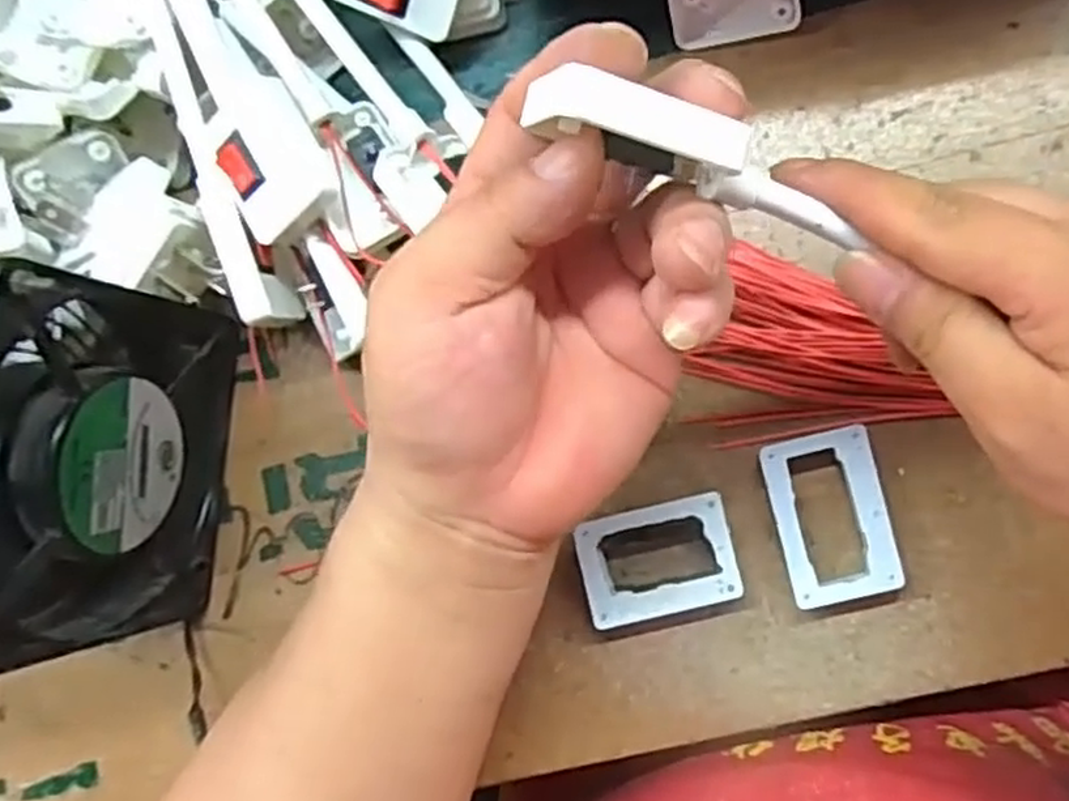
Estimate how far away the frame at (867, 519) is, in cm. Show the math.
Edges: (812, 433), (854, 603)
True size ≈ 6.5 cm
Size in pixels = √((854 − 812)² + (603 − 433)²) = 175 px
Focal length ≈ 890 px
Depth = focal length × true size / size in pixels = 890 × 6.5 / 175 = 33.1 cm
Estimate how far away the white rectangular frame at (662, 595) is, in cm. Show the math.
Edges: (581, 583), (734, 546)
True size ≈ 5.9 cm
Size in pixels = √((734 − 581)² + (583 − 546)²) = 157 px
Depth = focal length × true size / size in pixels = 890 × 5.9 / 157 = 33.4 cm
